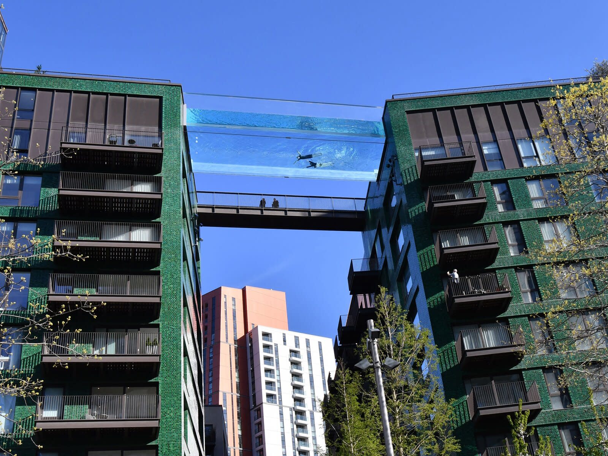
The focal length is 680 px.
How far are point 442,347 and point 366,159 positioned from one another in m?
17.3

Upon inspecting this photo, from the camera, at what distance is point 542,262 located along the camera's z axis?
128 feet

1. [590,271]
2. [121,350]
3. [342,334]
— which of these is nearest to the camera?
[590,271]

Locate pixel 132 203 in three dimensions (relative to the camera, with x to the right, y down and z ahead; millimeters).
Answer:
(-9558, -1345, 37909)

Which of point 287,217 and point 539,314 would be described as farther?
point 287,217

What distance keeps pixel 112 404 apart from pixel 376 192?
87.7ft

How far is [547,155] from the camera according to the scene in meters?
43.4

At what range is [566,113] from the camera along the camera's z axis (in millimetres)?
23158

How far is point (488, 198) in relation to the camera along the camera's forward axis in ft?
138

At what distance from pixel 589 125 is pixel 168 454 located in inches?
1320

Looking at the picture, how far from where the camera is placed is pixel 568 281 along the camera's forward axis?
37.1m

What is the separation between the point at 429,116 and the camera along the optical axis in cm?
4557

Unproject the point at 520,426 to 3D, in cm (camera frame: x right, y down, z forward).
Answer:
(708, 648, 2217)

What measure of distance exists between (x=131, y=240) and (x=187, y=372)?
27.3ft

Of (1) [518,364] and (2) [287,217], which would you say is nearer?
(1) [518,364]

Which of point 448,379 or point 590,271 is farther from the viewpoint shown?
point 448,379

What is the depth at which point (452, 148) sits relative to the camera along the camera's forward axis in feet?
144

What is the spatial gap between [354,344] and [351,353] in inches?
58.1

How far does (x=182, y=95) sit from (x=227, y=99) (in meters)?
3.14

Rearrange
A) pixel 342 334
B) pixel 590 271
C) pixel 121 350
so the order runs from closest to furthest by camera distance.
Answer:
pixel 590 271
pixel 121 350
pixel 342 334

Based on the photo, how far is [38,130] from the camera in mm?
39762

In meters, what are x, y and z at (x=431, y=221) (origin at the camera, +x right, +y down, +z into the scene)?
(7.73, -0.38, 41.10)

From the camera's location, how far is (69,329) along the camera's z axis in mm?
34331
